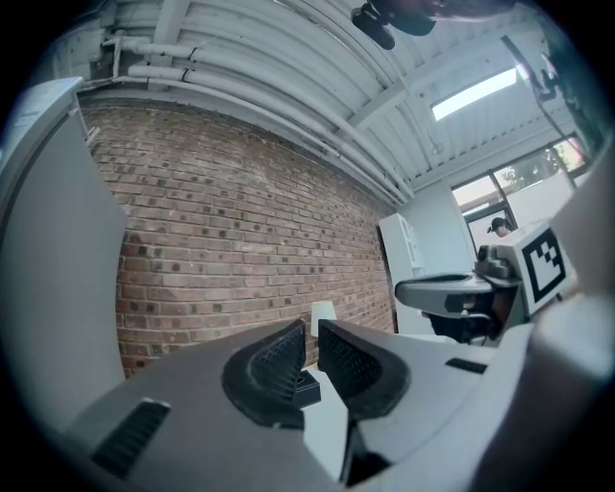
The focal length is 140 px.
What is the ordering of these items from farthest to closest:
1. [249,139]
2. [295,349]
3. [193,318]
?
[249,139], [193,318], [295,349]

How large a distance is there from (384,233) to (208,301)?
5.856ft

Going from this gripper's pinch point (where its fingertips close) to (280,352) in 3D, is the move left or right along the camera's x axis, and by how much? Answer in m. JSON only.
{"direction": "left", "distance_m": 0.026}

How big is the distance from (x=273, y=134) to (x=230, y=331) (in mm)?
1502

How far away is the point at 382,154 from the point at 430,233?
1.582m

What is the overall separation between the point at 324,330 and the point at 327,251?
3.206 feet

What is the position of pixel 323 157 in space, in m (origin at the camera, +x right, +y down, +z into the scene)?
(0.142, -1.005, 1.485)

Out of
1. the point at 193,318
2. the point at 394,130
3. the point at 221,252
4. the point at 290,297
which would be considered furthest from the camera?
the point at 394,130

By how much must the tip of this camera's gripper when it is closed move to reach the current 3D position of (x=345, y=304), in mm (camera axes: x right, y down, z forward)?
(254, 390, 923)

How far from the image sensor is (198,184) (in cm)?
62.1

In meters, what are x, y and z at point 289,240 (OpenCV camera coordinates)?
(-0.131, -0.031, 0.892)

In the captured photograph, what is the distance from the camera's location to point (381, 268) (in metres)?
1.535

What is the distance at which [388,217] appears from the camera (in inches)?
63.41

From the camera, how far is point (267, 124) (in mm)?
1059

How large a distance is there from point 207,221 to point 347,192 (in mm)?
1398

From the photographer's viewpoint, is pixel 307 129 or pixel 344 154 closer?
pixel 307 129

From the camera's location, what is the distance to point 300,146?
4.200 feet

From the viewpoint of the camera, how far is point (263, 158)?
3.113 feet

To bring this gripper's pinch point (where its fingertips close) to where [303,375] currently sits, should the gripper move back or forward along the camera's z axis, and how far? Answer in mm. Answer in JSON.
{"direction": "forward", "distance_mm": 369}

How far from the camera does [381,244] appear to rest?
1.712 metres

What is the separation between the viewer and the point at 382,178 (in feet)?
5.850

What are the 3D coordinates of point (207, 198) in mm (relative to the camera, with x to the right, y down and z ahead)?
(-538, -246, 638)

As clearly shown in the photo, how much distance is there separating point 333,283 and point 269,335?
98.6cm

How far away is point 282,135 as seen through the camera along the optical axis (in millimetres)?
1165

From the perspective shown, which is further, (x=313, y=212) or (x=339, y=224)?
(x=339, y=224)

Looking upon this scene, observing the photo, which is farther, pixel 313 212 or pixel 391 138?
pixel 391 138

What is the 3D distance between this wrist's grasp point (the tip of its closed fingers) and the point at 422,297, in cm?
11.5
